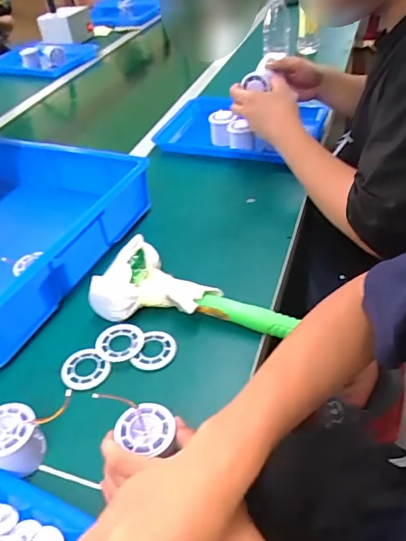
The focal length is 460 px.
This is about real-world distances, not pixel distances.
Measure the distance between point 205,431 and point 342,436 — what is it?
0.946 feet

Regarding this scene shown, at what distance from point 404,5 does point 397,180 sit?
0.427 m

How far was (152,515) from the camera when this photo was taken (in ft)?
1.070

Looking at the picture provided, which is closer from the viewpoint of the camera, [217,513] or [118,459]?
[217,513]

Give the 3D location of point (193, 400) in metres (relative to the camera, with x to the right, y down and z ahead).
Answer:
(-0.012, 0.156, 0.551)

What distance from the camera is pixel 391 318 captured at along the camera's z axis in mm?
388

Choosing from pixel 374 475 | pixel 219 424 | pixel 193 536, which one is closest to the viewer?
pixel 193 536

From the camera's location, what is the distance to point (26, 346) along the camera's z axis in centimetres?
60.4

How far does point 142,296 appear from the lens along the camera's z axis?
59.6 centimetres

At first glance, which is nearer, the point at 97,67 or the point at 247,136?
the point at 247,136

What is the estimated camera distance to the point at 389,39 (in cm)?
70.8

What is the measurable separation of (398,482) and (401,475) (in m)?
0.013

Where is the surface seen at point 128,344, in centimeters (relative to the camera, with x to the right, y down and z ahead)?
(-9.5, 9.3, 57.8)

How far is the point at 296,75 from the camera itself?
949 mm

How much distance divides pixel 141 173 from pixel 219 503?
1.837 ft

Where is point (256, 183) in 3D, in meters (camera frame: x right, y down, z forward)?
(0.102, -0.164, 0.863)

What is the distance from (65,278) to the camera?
66.1 centimetres

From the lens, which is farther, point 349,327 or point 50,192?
point 50,192

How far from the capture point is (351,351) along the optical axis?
0.422 m

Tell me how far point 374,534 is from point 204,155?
2.464ft

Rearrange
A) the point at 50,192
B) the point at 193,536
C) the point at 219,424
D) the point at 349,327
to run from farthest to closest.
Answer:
the point at 50,192 > the point at 349,327 > the point at 219,424 > the point at 193,536

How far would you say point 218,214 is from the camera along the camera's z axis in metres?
0.828

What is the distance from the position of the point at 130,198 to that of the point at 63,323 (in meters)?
0.268
